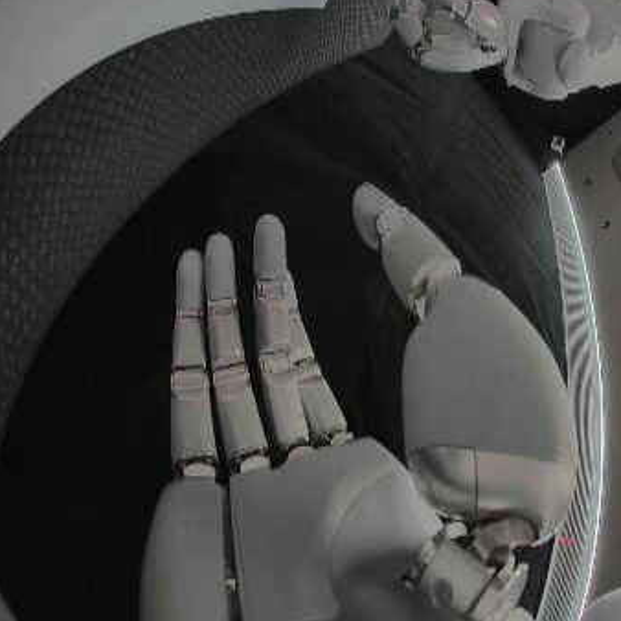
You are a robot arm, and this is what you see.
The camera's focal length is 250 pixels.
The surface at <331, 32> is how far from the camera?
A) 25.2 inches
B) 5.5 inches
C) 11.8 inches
C)

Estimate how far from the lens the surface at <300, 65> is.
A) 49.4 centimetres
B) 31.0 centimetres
B)

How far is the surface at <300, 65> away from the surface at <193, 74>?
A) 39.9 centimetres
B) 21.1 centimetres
B)

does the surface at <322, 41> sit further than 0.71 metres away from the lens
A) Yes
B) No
B)

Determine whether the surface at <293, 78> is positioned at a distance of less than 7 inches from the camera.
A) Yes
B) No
B)

